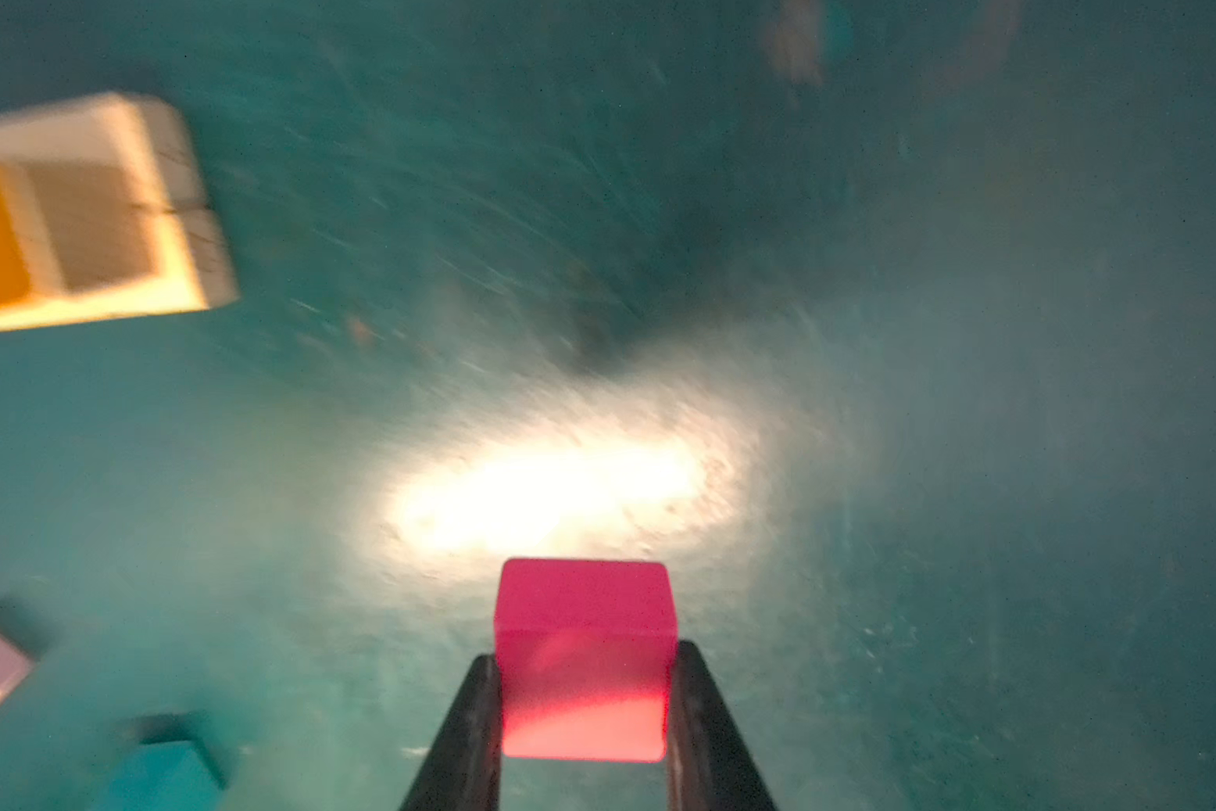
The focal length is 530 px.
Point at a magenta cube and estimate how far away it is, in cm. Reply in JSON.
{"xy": [588, 629], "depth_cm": 8.3}
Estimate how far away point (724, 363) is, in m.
0.150
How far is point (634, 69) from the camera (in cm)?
13.0
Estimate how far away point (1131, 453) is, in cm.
14.5
